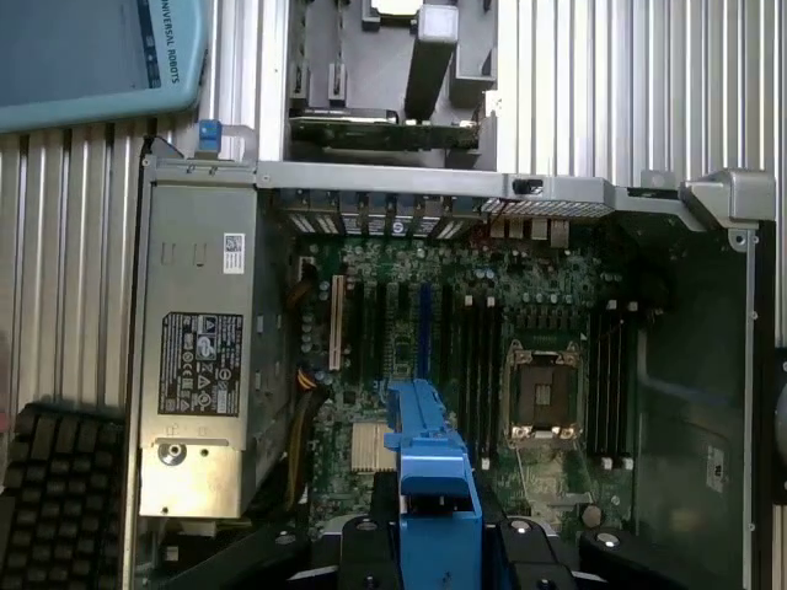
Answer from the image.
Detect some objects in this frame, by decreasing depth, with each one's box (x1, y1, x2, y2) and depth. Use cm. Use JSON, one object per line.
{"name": "green motherboard", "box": [294, 229, 638, 538], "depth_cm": 46.0}
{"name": "black RAM module", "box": [475, 302, 493, 460], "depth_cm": 45.7}
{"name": "black RAM module", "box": [457, 306, 472, 440], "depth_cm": 45.7}
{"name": "black RAM module", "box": [488, 307, 503, 461], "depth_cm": 45.7}
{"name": "black RAM module", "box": [465, 301, 482, 465], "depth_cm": 45.3}
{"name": "black keyboard", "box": [0, 404, 124, 590], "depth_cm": 42.8}

